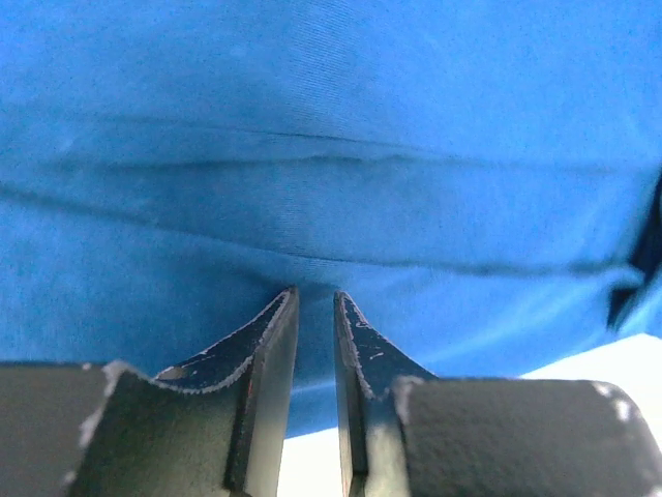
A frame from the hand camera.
### Is distance camera to pixel 524,142 smaller than 50 cm?
yes

### From pixel 82,63, how far is pixel 112,72 in centimetres?
About 0.7 cm, straight-line.

### What distance separates pixel 82,63 from the camera in centimetres?
Close to 10.9 cm.

